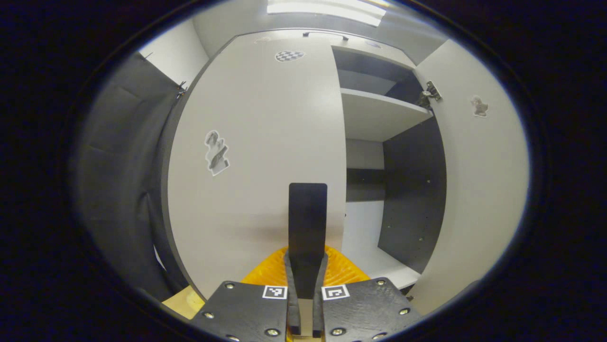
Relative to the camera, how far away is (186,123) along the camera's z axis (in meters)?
0.18

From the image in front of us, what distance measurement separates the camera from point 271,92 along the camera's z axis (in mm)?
189

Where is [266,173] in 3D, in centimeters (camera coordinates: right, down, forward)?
(-4.1, -0.1, 17.3)

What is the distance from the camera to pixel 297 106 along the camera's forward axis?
0.610 feet

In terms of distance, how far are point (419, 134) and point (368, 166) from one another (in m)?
0.23

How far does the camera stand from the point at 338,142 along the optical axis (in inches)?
7.05

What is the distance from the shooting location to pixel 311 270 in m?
0.11

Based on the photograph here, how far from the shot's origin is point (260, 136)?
17.9 cm

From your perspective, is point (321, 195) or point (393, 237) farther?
point (393, 237)

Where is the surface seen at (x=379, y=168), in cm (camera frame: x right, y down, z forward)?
(28.6, -2.5, 51.1)

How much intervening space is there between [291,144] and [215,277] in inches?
10.06

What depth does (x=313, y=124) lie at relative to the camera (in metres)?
0.18

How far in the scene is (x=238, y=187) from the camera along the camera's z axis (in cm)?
17.1

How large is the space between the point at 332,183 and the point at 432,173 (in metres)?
0.30

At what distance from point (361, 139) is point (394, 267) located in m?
0.50

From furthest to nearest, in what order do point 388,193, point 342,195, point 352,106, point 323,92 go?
point 388,193, point 352,106, point 323,92, point 342,195

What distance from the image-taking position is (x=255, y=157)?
17.5cm

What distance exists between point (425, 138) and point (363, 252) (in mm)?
469

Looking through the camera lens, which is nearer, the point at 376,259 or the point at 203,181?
the point at 203,181

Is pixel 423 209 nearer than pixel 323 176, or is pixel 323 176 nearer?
pixel 323 176

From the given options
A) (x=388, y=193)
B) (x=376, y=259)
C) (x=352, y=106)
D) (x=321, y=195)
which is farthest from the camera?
(x=388, y=193)

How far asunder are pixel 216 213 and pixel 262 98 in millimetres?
189

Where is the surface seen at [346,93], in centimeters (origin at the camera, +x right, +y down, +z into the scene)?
(7.9, -16.2, 22.7)
